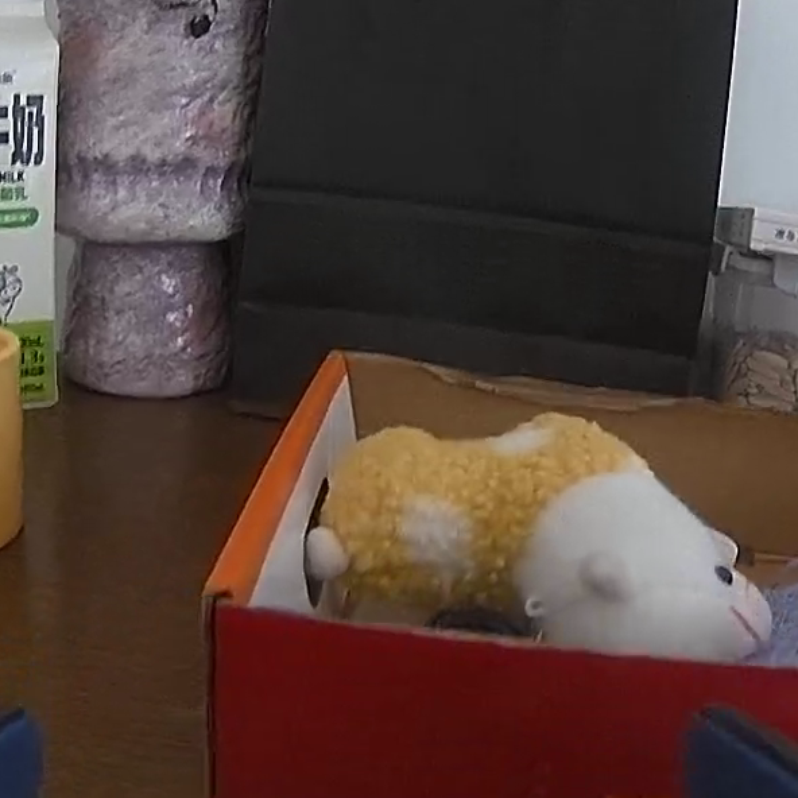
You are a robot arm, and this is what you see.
In this photo, the way the plush toy must go, left or right, to reach the red cardboard box at x=380, y=748 is left.
the on-screen vertical direction for getting the plush toy to the red cardboard box at x=380, y=748 is down
